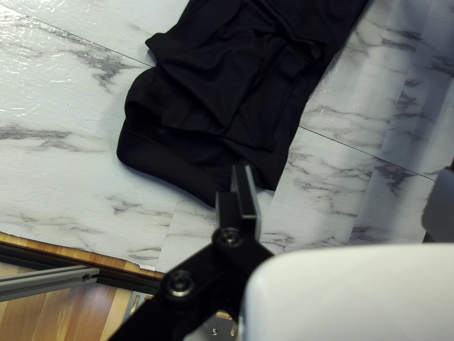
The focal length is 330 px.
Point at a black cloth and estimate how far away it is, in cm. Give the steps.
Location: (245, 52)
Endpoints: (152, 36), (302, 110)
Size in the image = √((302 - 152)² + (110 - 36)²) = 167 px
Physical size ≈ 24.1 cm
Depth = focal length × physical size / size in the image = 330 × 24.1 / 167 = 47.6 cm
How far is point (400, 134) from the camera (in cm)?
57.4
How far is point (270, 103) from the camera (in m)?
0.49
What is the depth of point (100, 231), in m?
0.46
